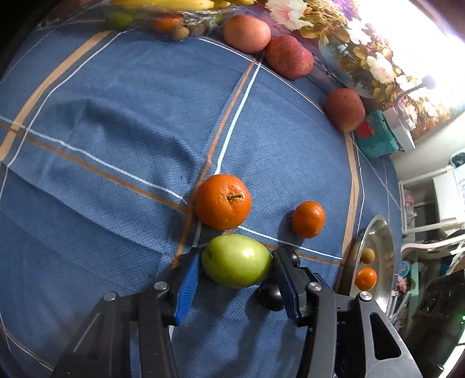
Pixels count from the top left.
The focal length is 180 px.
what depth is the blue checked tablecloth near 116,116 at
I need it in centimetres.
That's 11.0cm.
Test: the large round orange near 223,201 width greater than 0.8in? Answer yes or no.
Yes
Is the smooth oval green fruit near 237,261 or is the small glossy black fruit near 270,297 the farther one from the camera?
That would be the small glossy black fruit.
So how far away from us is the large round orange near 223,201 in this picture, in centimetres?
Around 11.3cm.
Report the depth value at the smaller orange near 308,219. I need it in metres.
0.152m, roughly.
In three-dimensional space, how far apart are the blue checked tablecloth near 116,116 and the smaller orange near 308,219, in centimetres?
Around 19.0cm, point to point.
